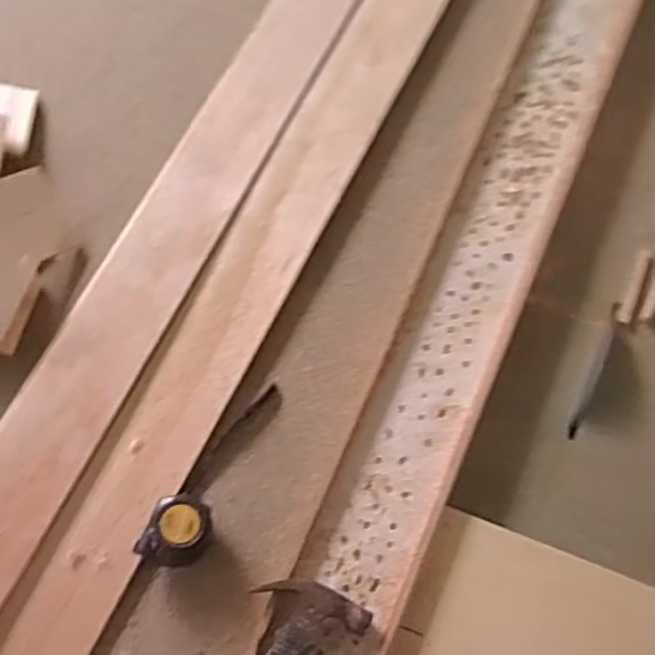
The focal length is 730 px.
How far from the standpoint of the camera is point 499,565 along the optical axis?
64.1 cm

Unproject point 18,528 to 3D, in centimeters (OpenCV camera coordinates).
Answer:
(-28.4, 18.5, 63.6)

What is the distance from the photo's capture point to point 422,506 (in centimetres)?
65.7

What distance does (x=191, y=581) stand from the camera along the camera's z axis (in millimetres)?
640

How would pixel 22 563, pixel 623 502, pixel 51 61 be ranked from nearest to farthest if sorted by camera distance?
1. pixel 22 563
2. pixel 623 502
3. pixel 51 61

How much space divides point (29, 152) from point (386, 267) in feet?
1.348

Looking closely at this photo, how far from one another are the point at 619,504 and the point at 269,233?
43.7 cm

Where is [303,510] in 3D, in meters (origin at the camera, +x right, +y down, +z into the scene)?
(-0.023, 0.174, 0.670)

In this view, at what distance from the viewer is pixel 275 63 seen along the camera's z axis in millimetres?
863

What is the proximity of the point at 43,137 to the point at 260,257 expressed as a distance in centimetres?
29.1

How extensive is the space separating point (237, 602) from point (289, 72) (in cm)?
57.0

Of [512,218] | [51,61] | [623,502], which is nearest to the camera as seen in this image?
[623,502]

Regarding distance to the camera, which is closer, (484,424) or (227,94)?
(484,424)

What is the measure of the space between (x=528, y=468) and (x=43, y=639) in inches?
18.73

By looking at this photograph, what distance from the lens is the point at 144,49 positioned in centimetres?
90.8

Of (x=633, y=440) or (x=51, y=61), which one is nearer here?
(x=633, y=440)

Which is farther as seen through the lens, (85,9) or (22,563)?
(85,9)

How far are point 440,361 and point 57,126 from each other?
500 millimetres

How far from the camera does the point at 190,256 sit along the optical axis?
771 mm

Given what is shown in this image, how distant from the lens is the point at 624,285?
0.786 metres

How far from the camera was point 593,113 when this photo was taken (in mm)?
852

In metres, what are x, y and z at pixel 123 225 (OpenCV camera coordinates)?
(-0.221, -0.104, 0.811)

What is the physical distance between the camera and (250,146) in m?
0.823
